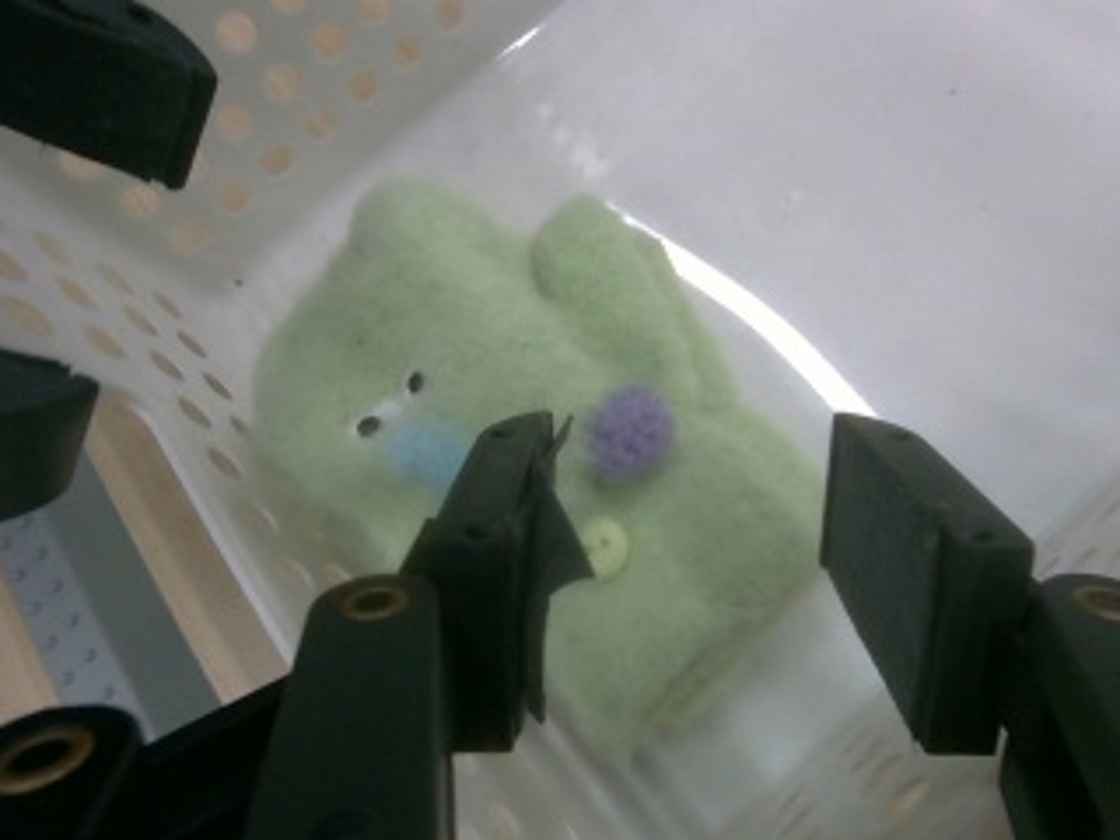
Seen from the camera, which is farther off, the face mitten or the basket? The more distant is the basket.
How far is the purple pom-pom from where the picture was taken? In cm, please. About 13cm.
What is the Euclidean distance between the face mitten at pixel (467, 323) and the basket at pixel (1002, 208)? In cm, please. Around 13cm.
